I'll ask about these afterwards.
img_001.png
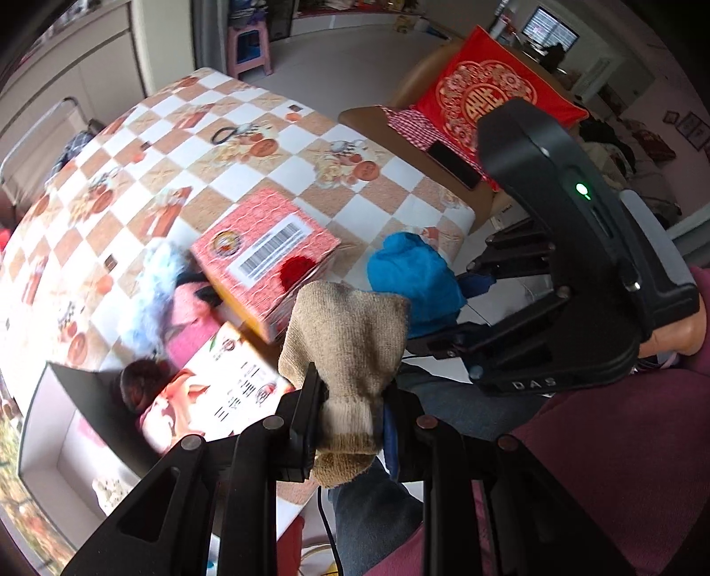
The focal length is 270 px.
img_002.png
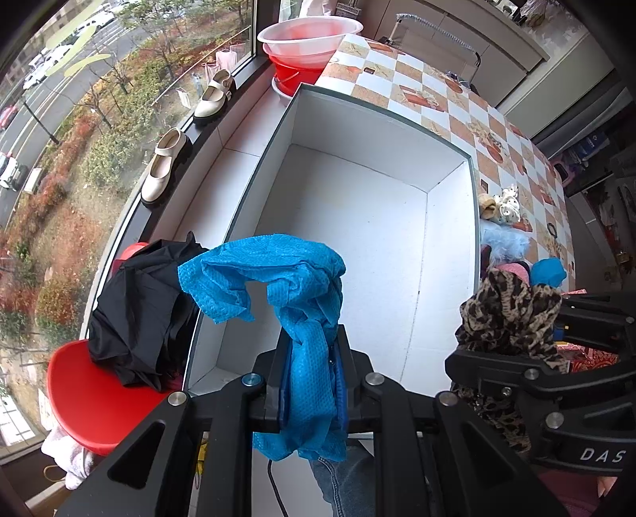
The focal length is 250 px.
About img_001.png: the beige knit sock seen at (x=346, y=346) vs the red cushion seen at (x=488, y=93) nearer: The beige knit sock.
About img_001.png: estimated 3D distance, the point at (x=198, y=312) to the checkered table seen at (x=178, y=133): 38 cm.
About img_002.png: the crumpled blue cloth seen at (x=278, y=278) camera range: 9 cm.
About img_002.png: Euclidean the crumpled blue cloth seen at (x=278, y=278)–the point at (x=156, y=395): 46 cm.
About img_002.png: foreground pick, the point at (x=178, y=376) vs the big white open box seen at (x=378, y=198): The big white open box seen at (x=378, y=198).
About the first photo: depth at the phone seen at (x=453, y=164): 61 cm.
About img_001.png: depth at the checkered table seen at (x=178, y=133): 36 cm.
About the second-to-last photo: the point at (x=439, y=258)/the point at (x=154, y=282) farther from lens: The point at (x=154, y=282).
